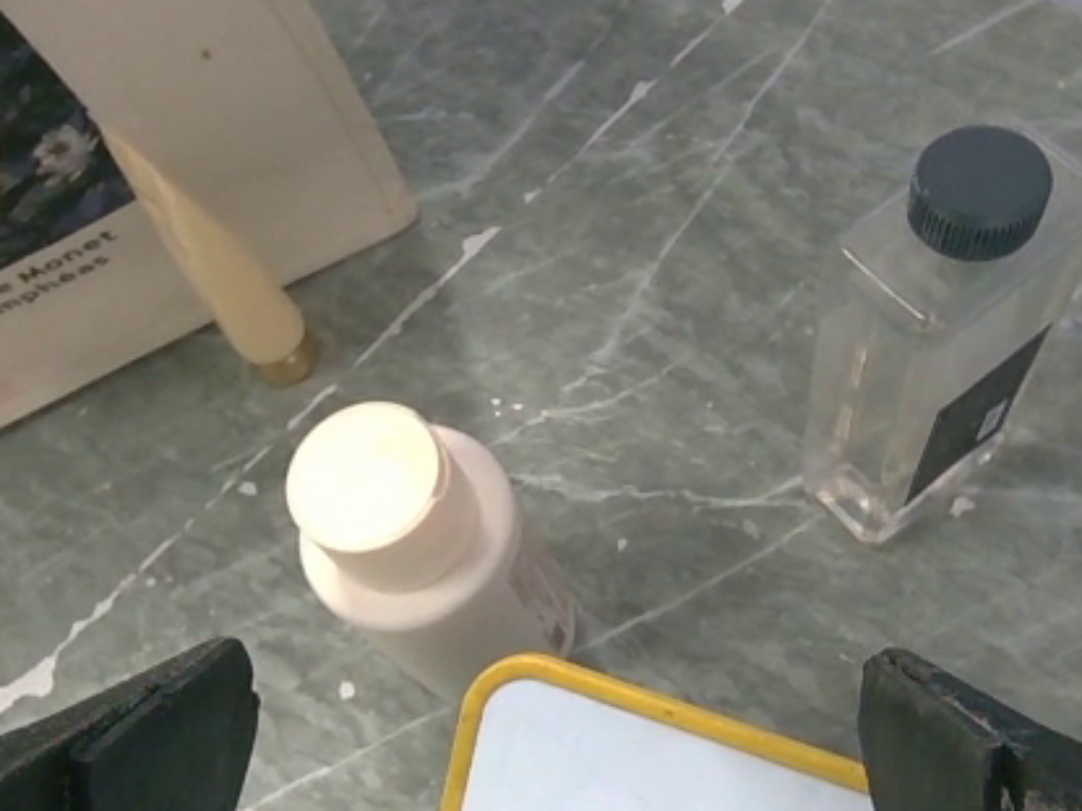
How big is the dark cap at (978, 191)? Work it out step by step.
Physical span ≈ 3.7 cm
Edge pixels: (956, 259), (1000, 128)
Apparent span = √((1000 − 956)² + (259 − 128)²) = 138 px
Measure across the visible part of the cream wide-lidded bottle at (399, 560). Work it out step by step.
Physical span ≈ 6.6 cm
Edge pixels: (323, 602), (514, 499)
Apparent span = √((514 − 323)² + (602 − 499)²) = 217 px
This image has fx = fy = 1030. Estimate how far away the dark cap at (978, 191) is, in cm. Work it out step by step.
Depth = focal length × physical span ÷ apparent span = 1030 × 3.7 ÷ 138 = 27.6 cm
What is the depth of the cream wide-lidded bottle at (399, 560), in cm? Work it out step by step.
Depth = focal length × physical span ÷ apparent span = 1030 × 6.6 ÷ 217 = 31.3 cm
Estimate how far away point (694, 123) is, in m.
0.52
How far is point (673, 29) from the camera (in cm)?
54.2
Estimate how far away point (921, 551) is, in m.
0.42
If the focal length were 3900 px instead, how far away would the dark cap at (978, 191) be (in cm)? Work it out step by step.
Depth = focal length × physical span ÷ apparent span = 3900 × 3.7 ÷ 138 = 104.6 cm
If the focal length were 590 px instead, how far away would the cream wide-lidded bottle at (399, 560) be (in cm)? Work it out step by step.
Depth = focal length × physical span ÷ apparent span = 590 × 6.6 ÷ 217 = 17.9 cm
